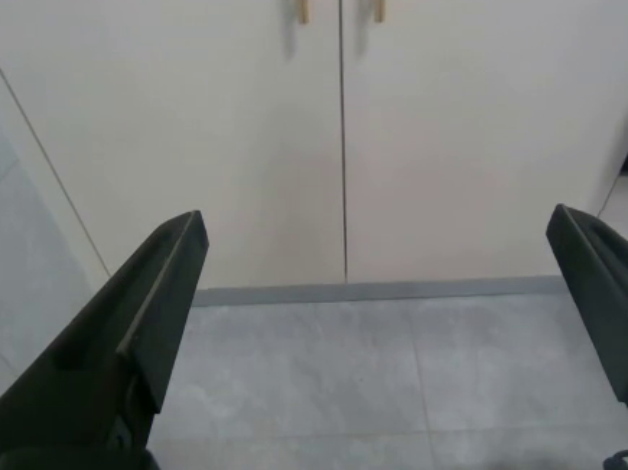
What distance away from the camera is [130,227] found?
76.0 cm

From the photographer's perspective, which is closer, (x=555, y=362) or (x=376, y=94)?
(x=376, y=94)

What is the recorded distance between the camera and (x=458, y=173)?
27.22 inches

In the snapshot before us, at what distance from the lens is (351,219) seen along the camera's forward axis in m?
0.760

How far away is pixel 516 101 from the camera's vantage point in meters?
0.609

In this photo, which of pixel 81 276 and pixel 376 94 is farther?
pixel 81 276

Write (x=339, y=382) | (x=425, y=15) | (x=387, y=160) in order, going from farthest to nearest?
(x=339, y=382), (x=387, y=160), (x=425, y=15)

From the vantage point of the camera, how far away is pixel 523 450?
2.467ft

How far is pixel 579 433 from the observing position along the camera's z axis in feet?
2.494

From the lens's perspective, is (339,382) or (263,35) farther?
(339,382)

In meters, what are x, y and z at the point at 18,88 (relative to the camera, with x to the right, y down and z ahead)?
(-0.360, -0.179, 0.596)

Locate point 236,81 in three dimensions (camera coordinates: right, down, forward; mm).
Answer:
(-95, -191, 592)

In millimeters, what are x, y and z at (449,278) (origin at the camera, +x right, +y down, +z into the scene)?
(257, 82, 865)

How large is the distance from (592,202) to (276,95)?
53.0cm

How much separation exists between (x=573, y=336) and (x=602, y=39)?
0.572 m

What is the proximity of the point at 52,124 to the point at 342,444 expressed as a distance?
649mm

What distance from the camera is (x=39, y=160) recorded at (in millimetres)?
668

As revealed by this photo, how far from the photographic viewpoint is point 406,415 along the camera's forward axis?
80.7cm

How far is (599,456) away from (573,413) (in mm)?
76

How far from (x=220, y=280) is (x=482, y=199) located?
474mm

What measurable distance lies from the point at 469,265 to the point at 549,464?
355mm

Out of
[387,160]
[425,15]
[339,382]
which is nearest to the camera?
[425,15]

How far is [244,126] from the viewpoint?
638mm
